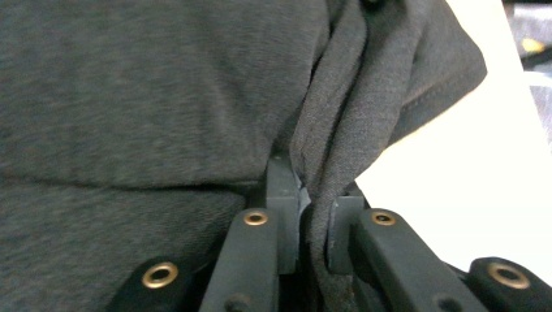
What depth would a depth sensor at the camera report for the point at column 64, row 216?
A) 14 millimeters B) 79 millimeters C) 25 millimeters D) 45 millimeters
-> B
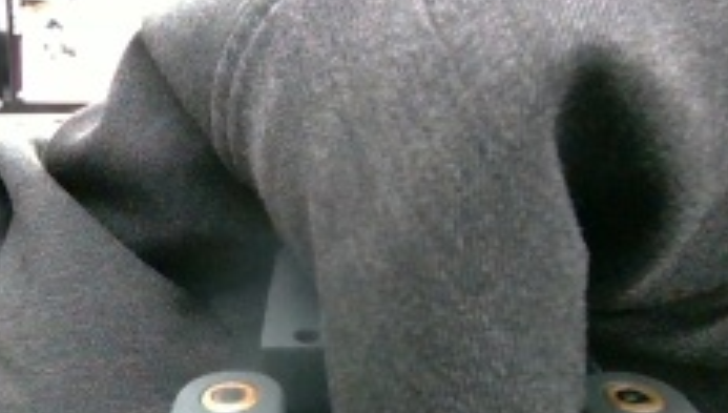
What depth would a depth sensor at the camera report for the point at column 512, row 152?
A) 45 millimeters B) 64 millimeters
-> B
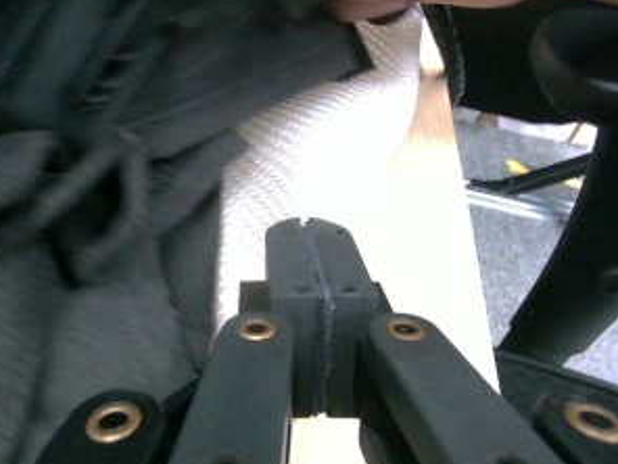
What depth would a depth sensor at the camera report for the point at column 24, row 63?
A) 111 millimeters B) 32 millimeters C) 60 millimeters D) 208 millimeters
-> A
